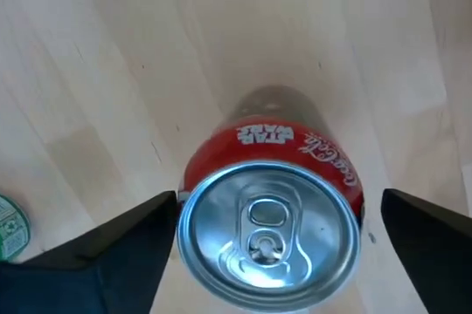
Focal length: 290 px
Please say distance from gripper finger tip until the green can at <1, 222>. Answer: 232 millimetres
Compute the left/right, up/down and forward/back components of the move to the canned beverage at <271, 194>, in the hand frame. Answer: 4 millimetres left, 12 millimetres up and 13 millimetres back
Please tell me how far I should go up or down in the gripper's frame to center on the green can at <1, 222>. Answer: 68 millimetres down
